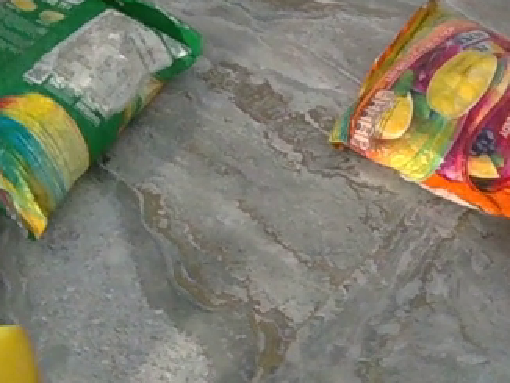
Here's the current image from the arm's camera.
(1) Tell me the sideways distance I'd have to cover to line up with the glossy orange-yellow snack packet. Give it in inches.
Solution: 3.4 to the right
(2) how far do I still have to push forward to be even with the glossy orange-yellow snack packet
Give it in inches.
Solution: 9.5
